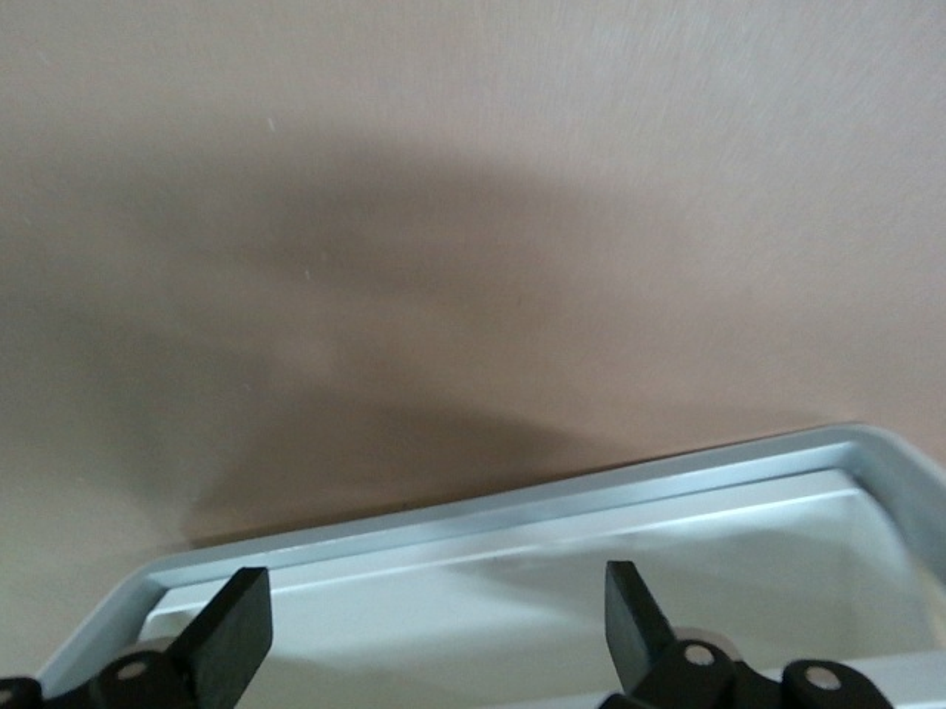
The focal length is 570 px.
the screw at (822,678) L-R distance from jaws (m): 0.068 to the right
